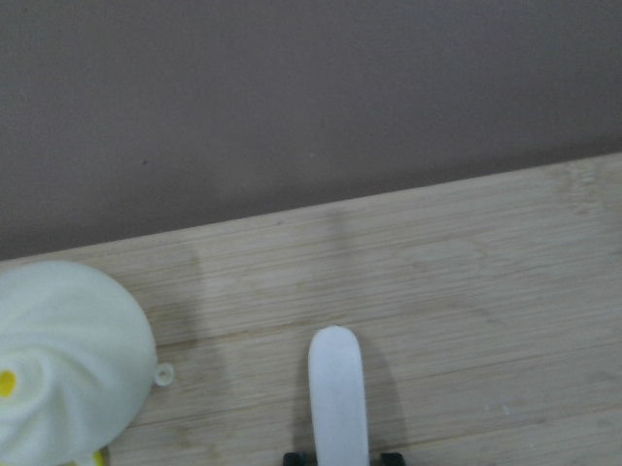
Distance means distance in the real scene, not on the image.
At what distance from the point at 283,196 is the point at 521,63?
102 mm

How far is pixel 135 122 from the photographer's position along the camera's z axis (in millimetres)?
168

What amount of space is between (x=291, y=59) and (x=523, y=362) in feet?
0.45

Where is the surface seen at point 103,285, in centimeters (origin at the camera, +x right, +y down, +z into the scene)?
(-6.1, 1.5, 13.3)

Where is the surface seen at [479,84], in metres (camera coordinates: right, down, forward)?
(0.063, -0.057, 0.169)

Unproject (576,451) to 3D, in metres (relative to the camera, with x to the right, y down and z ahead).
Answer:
(0.091, 0.074, 0.154)

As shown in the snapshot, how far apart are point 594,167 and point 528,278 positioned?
44 millimetres

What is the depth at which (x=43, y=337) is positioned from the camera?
11.7 cm

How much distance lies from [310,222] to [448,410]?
79mm

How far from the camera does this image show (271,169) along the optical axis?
169 mm

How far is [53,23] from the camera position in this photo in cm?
16.7

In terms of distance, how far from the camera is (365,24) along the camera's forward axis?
16.9cm

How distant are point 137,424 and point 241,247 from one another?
0.228 ft

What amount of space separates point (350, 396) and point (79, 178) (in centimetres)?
12.5

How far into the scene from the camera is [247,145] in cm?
16.9

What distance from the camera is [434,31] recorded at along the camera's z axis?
0.17 m

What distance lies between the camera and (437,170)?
16.9 centimetres

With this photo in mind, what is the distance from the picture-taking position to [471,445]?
0.504 feet
